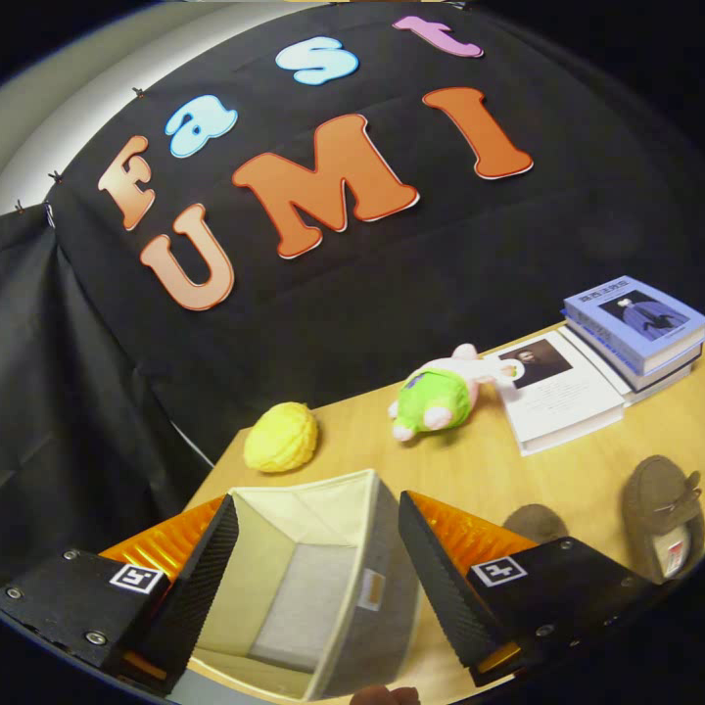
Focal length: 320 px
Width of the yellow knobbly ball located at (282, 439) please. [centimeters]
It's about 14.5 centimeters across.

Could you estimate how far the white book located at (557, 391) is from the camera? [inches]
About 14.7 inches from the camera.

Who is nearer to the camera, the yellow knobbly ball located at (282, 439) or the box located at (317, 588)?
Closer: the box

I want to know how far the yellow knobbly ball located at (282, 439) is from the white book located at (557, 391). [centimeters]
47.8 centimeters or so.

